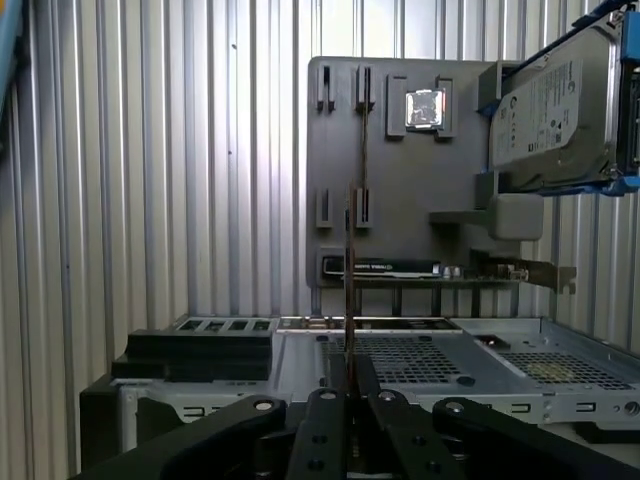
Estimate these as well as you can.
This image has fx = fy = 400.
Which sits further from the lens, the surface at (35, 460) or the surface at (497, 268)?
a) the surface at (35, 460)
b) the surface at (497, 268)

a) the surface at (35, 460)

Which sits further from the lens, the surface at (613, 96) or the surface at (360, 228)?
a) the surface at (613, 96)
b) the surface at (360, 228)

b) the surface at (360, 228)

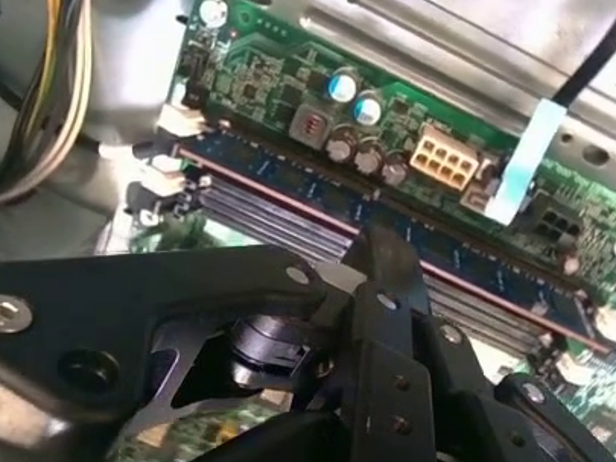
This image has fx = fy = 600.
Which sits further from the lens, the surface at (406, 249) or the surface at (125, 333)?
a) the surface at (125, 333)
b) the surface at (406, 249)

b) the surface at (406, 249)

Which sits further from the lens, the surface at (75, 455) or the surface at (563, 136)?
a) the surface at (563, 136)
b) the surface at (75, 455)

a) the surface at (563, 136)

